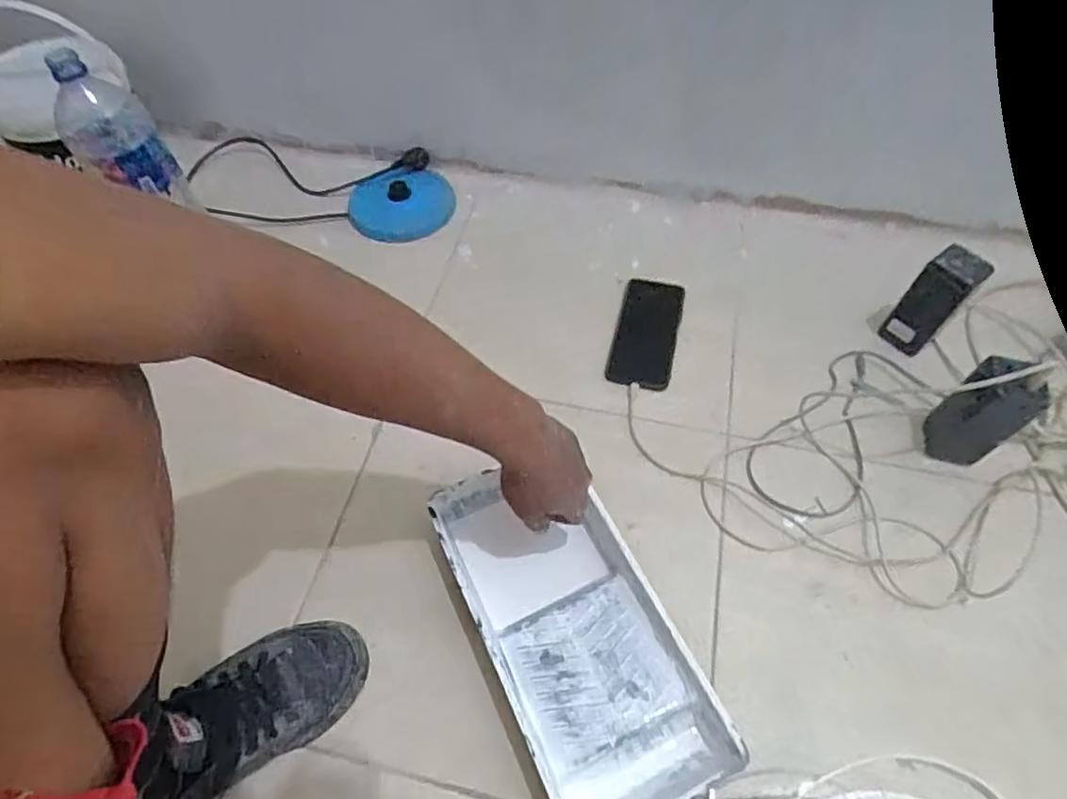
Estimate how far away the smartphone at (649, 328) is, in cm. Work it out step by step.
Edges: (658, 281), (639, 387)
Real size parallel to the image plane ≈ 13.5 cm
Size in pixels = √((658 - 639)² + (387 - 281)²) = 108 px
Focal length ≈ 600 px
Distance = focal length · real size / size in pixels = 600 · 13.5 / 108 = 75.0 cm
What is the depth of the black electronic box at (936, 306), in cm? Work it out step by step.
Edges: (973, 253), (889, 344)
Real size parallel to the image plane ≈ 14.1 cm
Size in pixels = √((973 - 889)² + (344 - 253)²) = 124 px
Distance = focal length · real size / size in pixels = 600 · 14.1 / 124 = 68.2 cm
